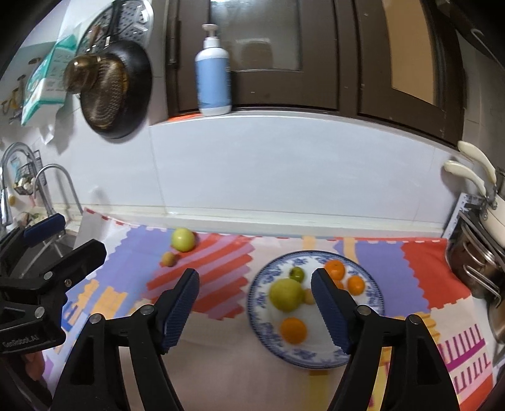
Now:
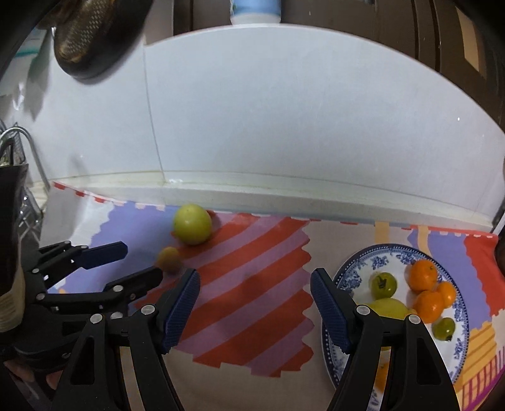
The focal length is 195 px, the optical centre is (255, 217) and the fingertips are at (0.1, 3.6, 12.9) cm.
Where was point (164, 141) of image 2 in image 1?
[165, 188]
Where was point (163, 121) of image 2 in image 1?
[164, 176]
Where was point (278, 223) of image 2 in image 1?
[235, 239]
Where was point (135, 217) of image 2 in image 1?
[145, 236]
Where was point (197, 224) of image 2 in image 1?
[185, 239]
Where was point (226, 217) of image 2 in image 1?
[204, 235]
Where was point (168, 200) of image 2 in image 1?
[168, 225]
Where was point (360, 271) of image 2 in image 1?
[282, 266]
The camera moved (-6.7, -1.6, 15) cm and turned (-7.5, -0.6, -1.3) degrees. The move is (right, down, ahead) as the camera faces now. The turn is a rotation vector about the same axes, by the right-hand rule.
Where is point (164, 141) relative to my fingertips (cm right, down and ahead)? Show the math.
Match in image 1: (165, 188)
Lens distortion: too large to triangulate
Depth ≈ 22.4 cm
Right of the camera ≈ -12.1 cm
Down from the camera ≈ -10.1 cm
Offset = (right, down, depth) − fingertips = (-12.1, -10.1, 22.4) − (0.1, 3.6, 12.9) = (-12.2, -13.7, 9.5) cm
Between the fingers? no
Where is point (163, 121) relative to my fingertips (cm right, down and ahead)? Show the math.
Match in image 1: (164, 176)
Lens distortion: too large to triangulate
Depth ≈ 20.5 cm
Right of the camera ≈ -11.6 cm
Down from the camera ≈ -12.1 cm
Offset = (right, down, depth) − fingertips = (-11.6, -12.1, 20.5) − (0.1, 3.6, 12.9) = (-11.7, -15.7, 7.6) cm
Between the fingers? no
